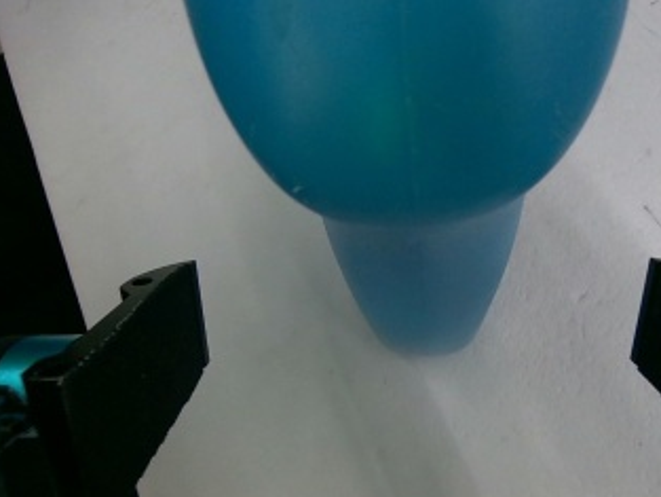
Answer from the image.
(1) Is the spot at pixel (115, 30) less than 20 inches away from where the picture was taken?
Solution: Yes
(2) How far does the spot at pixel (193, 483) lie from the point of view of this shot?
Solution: The spot at pixel (193, 483) lies at roughly 7.1 inches from the camera.
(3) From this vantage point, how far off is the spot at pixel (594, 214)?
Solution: In this image, the depth of the spot at pixel (594, 214) is roughly 7.2 inches.
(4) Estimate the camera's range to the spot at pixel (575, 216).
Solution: From the look of it, the spot at pixel (575, 216) is 7.2 inches from the camera.
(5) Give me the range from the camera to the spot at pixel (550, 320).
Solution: The distance from the camera to the spot at pixel (550, 320) is 6.8 inches.
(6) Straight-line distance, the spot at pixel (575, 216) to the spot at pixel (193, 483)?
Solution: Measured point to point, the spot at pixel (575, 216) and the spot at pixel (193, 483) are 7.3 inches apart.
